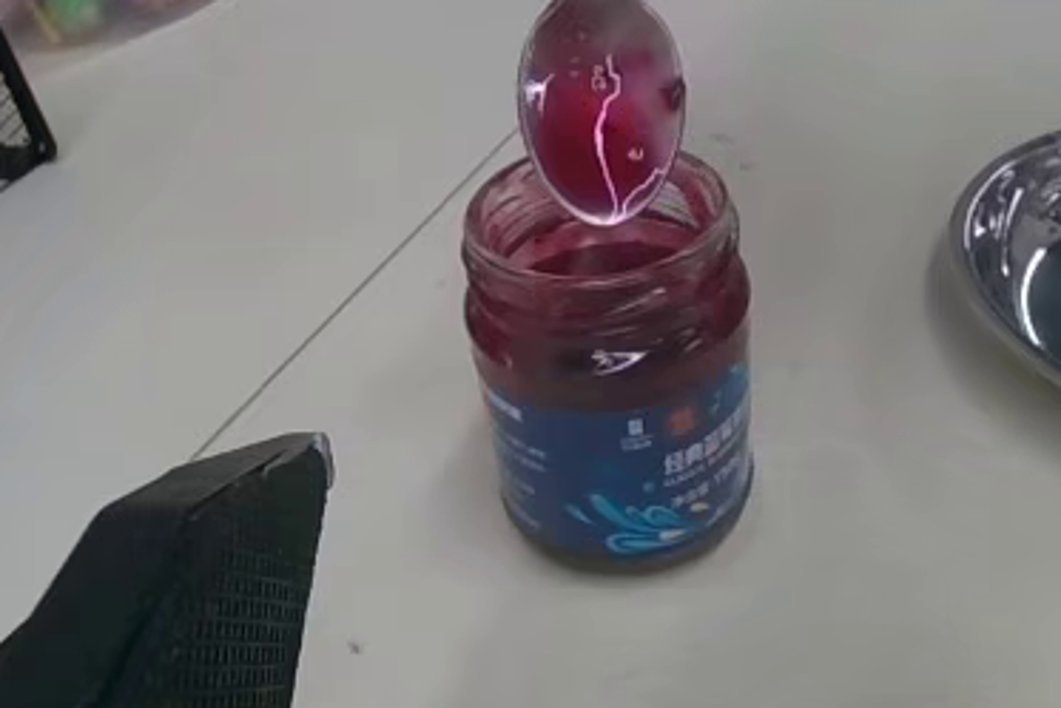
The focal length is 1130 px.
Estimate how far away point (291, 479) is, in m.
0.091
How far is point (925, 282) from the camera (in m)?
0.310
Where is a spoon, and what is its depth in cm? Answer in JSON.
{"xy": [598, 69], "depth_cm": 18.0}
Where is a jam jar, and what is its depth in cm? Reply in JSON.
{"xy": [610, 331], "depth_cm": 19.7}
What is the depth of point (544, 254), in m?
0.207
